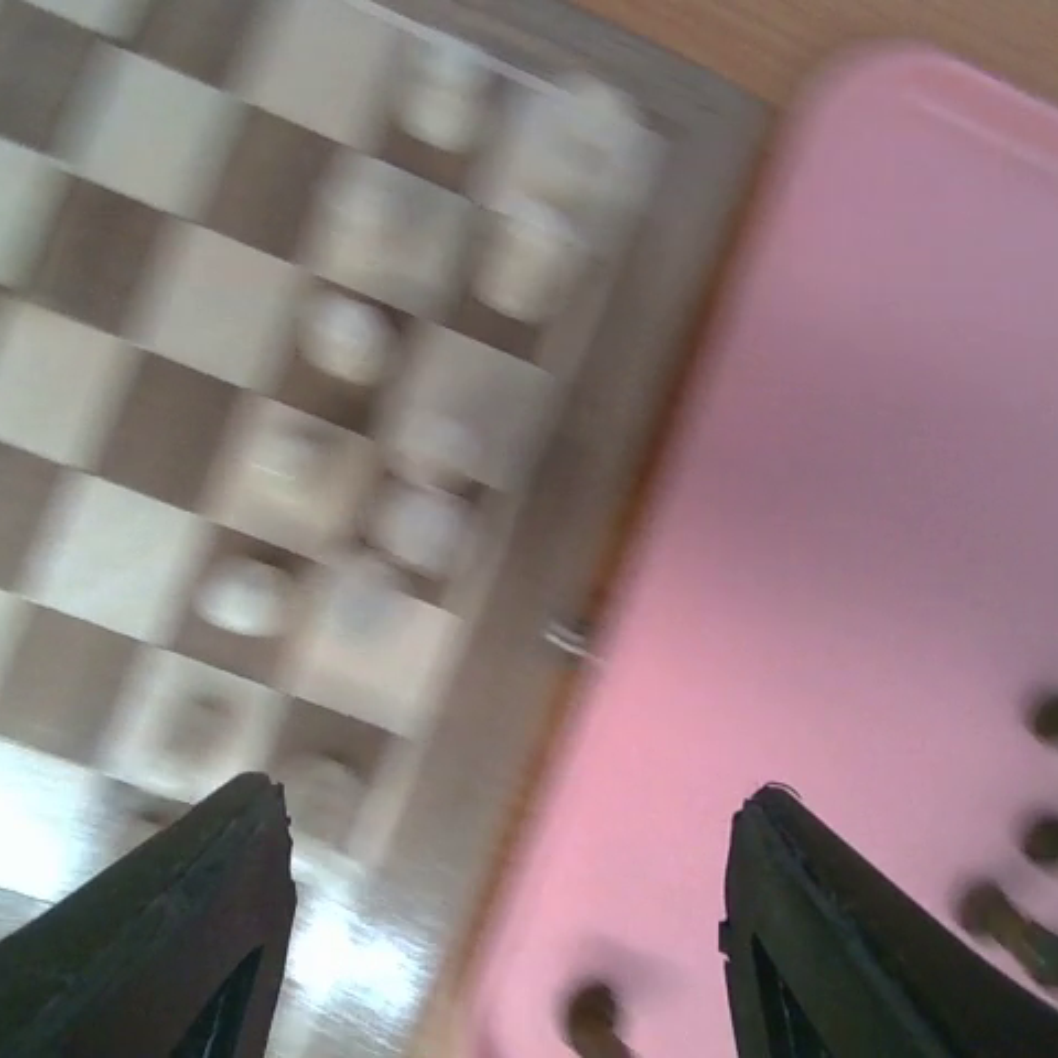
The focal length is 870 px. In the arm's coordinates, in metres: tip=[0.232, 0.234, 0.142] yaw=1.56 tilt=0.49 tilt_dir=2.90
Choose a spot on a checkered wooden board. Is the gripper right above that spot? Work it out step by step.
Checkered wooden board: at (69, 254)
Spot straight below the gripper: (463, 684)
Offset right in the image ≈ -0.089 m
Offset up in the image ≈ 0.097 m
Image right, in the arm's axes = (cos(yaw), sin(yaw)) = (cos(1.56), sin(1.56)) = (0.011, 1.000)
Image up, in the arm's axes = (-sin(yaw), cos(yaw)) = (-1.000, 0.011)
Move = offset right · image right + offset up · image up = -0.089 · (0.011, 1.000) + 0.097 · (-1.000, 0.011) = (-0.098, -0.088) m
Goal = tip + move = (0.232, 0.234) + (-0.098, -0.088) = (0.134, 0.146) m
Length of the move = √((-0.098)² + (-0.088)²) = 0.132 m
Lined up (within 0.02 m)? 0.132 ≥ 0.02, so no
